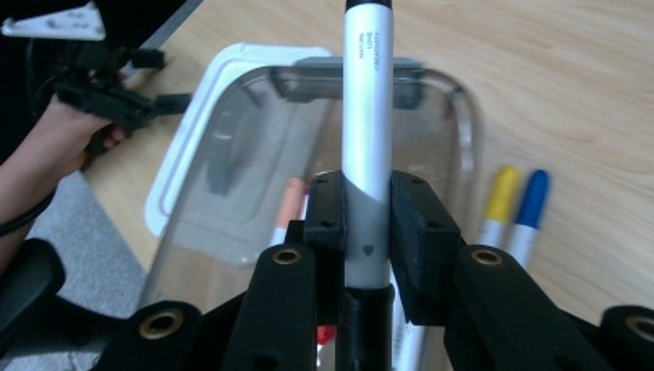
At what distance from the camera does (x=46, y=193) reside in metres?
0.406

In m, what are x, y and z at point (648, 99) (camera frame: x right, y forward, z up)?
(0.249, 0.267, 0.066)

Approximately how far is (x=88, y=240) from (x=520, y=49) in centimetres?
142.5

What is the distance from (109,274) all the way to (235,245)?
1080 mm

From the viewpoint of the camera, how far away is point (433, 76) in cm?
19.0

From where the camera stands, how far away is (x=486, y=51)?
325mm

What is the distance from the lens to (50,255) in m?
0.415

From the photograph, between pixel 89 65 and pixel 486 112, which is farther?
pixel 89 65

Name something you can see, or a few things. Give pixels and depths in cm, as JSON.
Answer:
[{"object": "white marker", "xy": [365, 146], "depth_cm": 9.9}, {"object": "blue marker", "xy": [533, 206], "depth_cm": 25.5}]

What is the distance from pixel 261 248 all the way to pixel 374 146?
243mm

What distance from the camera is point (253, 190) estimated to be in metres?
0.346

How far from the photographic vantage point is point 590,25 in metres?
0.302

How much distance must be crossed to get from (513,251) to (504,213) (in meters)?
0.029

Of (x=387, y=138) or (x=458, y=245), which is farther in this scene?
(x=387, y=138)

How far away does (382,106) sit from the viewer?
0.101 m

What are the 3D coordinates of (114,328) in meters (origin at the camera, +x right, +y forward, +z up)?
(-0.341, 0.564, -0.228)

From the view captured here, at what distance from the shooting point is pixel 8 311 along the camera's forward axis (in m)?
0.389

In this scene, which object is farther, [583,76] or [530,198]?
[583,76]
